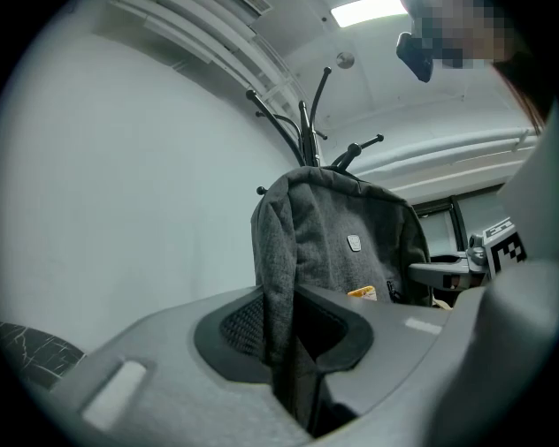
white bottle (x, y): Not in frame.
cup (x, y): Not in frame.
deeper of the surface at [312, 232] and the surface at [277, 289]: surface at [312, 232]
camera-to-surface at [293, 264] distance (centimetres): 10.5
